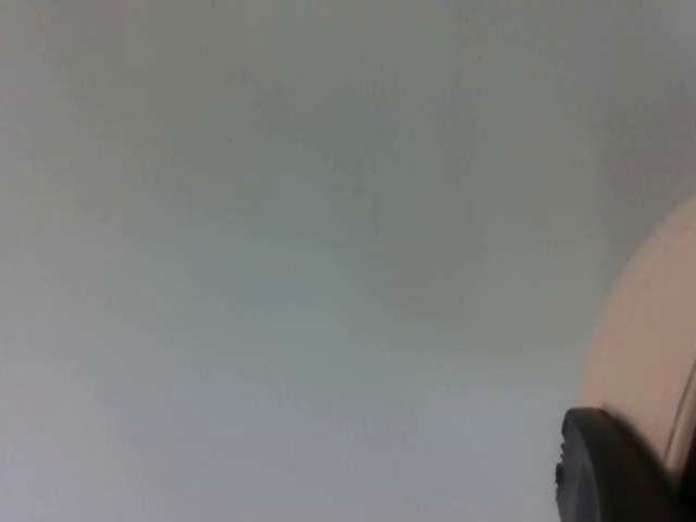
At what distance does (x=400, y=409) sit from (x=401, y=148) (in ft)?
0.310

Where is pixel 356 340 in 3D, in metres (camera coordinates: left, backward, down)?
(-0.001, -0.240, 0.025)

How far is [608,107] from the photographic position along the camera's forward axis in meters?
0.234

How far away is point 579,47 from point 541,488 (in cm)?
16.1

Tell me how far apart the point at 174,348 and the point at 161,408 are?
22 mm

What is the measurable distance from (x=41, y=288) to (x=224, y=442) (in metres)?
0.082

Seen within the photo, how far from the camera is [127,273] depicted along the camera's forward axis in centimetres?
22.8

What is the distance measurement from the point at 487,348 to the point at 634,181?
0.079 m

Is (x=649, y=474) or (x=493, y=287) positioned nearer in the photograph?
(x=649, y=474)

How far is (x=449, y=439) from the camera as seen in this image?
0.817ft

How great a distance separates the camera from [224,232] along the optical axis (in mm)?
229

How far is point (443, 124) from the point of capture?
22.9cm

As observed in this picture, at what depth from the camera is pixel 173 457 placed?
0.789 ft

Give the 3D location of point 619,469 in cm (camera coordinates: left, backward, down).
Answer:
(-3.7, -9.4, 2.7)

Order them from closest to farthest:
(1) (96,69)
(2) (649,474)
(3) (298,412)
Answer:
(2) (649,474), (1) (96,69), (3) (298,412)

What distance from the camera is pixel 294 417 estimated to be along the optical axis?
242mm

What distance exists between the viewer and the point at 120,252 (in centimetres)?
22.7

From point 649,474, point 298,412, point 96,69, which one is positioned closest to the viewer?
point 649,474

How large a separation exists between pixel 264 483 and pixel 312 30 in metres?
0.160

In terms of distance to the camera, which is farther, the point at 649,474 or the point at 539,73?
the point at 539,73

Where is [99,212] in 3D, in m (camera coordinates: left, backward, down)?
(0.084, -0.224, -0.020)

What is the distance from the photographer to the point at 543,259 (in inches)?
9.47
